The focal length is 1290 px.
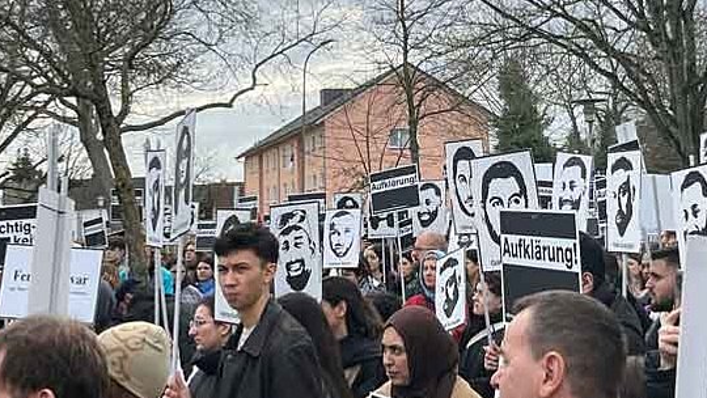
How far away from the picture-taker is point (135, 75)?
77.2 feet

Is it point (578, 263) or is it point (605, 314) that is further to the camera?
point (578, 263)

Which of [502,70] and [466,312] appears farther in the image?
[502,70]

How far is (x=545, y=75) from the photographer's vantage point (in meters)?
27.9

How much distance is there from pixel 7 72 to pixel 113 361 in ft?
60.1

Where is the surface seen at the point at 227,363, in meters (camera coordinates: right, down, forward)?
(-0.55, 0.73, 5.82)

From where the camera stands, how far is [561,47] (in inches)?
1056

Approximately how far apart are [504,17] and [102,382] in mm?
24050

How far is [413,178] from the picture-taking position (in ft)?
56.5

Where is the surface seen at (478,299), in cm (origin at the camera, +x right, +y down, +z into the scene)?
(93, 74, 950)

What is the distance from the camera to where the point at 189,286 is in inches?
616

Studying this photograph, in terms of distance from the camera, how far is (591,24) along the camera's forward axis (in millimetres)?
27097

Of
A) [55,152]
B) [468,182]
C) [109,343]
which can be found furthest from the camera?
[468,182]

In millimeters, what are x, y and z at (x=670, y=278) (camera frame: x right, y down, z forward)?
(1893, 474, 7585)

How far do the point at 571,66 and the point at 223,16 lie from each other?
29.5 ft

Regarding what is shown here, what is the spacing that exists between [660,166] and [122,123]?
23.4 metres

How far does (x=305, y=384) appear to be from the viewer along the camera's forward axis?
18.3 ft

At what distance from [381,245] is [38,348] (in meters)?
15.6

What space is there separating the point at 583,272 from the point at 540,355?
20.8ft

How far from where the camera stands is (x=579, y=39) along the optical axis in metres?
27.4

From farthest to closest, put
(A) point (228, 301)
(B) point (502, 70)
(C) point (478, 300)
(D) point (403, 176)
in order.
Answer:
1. (B) point (502, 70)
2. (D) point (403, 176)
3. (C) point (478, 300)
4. (A) point (228, 301)

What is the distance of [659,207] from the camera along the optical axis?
14.2m
